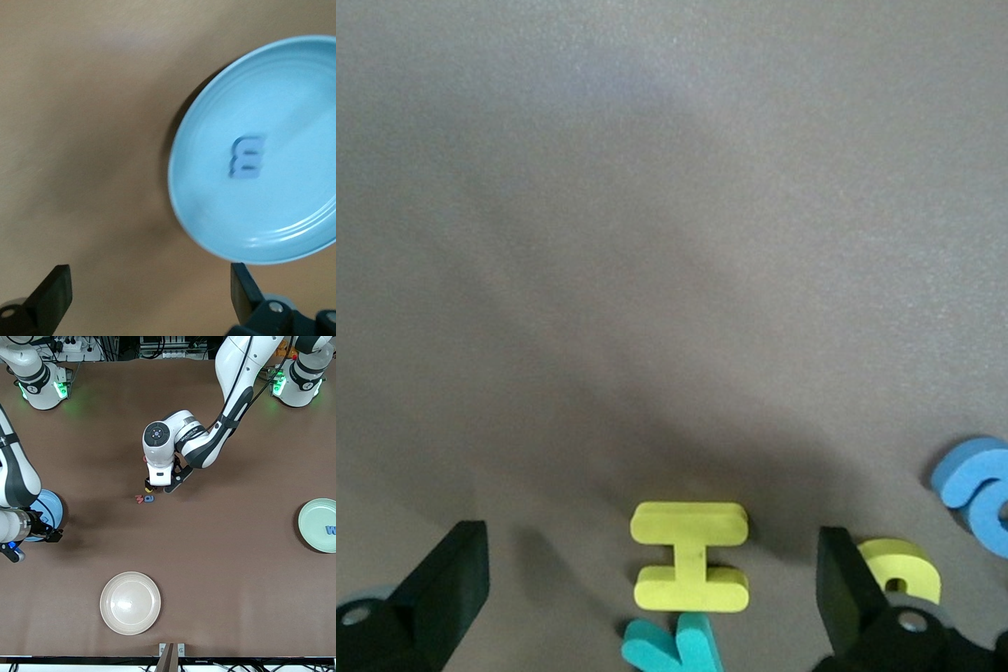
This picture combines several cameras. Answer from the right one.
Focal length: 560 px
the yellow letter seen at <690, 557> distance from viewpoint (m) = 0.15
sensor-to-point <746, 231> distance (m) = 0.14
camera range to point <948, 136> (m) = 0.13
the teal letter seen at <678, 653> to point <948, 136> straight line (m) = 0.16
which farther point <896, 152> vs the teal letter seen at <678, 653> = teal letter seen at <678, 653>
